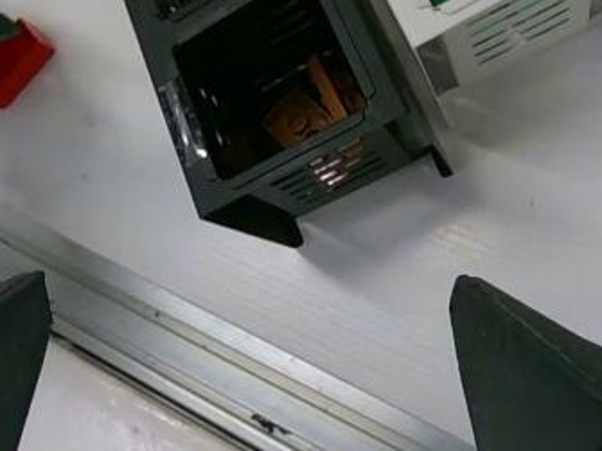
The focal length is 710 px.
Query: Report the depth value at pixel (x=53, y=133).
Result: 518 millimeters
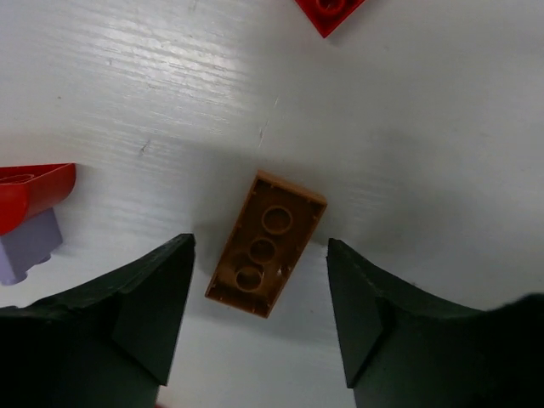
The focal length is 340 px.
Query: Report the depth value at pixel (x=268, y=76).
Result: 131 millimeters
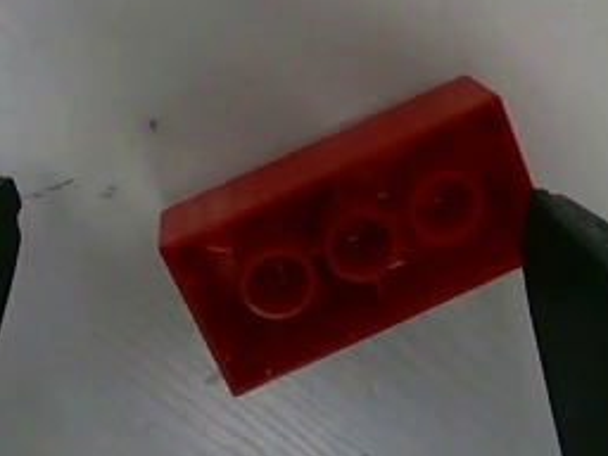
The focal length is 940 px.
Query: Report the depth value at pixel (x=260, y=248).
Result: 160 millimeters
